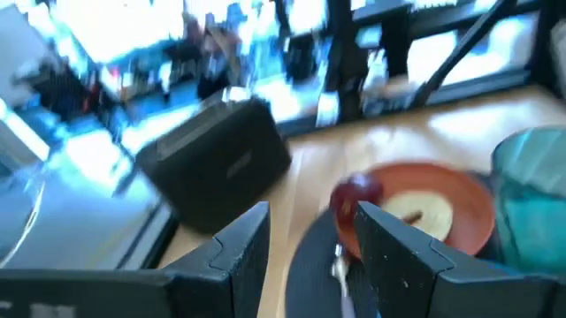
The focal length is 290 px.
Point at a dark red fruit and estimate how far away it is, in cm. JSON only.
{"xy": [360, 188], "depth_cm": 38.0}
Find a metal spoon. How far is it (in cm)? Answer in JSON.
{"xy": [340, 265], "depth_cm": 38.1}
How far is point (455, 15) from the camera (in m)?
0.80
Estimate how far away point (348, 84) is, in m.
0.62
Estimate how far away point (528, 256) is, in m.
0.25
